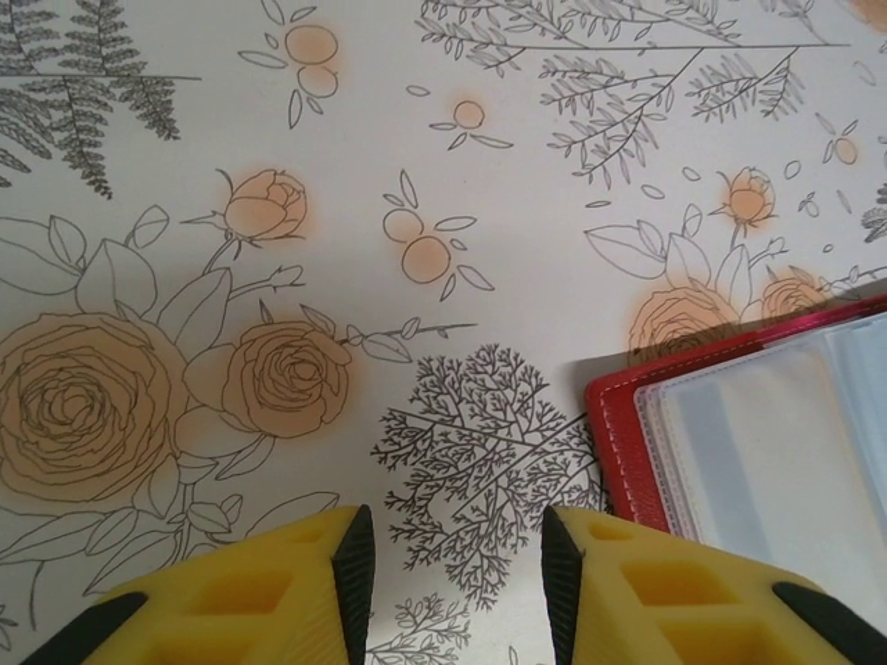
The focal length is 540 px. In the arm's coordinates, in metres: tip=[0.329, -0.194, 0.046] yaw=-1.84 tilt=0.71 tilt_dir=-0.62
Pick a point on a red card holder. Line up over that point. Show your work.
Red card holder: pixel (617, 432)
Where the gripper would land: (419, 511)
Gap right in the picture ≈ 0.047 m
Gap up in the picture ≈ 0.017 m
Picture right, in the arm's axes = (cos(yaw), sin(yaw)) = (cos(-1.84), sin(-1.84)) = (-0.266, -0.964)
Picture up, in the arm's axes = (-sin(yaw), cos(yaw)) = (0.964, -0.266)
Move = gap right × picture right + gap up × picture up = 0.047 × (-0.266, -0.964) + 0.017 × (0.964, -0.266) = (0.004, -0.050) m
Target = tip + move = (0.329, -0.194) + (0.004, -0.050) = (0.333, -0.244) m
Length of the move = √(0.004² + (-0.050)²) = 0.050 m
Lined up to begin with (within 0.02 m)? 0.050 ≥ 0.02, so no
